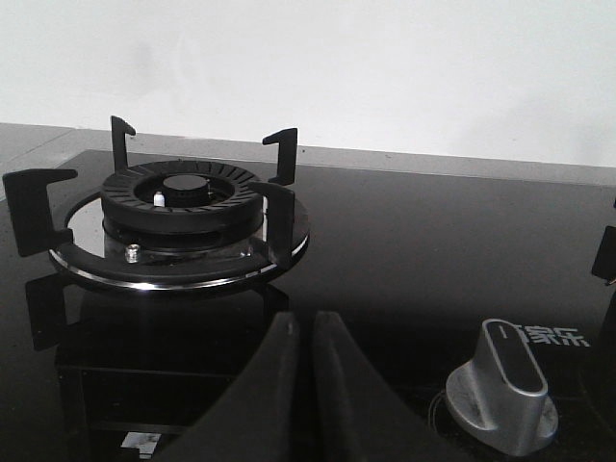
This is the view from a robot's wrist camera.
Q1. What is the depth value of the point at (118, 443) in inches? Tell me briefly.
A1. Around 7.2in.

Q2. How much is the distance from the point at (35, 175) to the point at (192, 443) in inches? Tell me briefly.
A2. Close to 9.9in.

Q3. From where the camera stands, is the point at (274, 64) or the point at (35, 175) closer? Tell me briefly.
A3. Going with the point at (35, 175).

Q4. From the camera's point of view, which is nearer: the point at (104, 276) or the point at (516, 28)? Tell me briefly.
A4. The point at (104, 276) is closer.

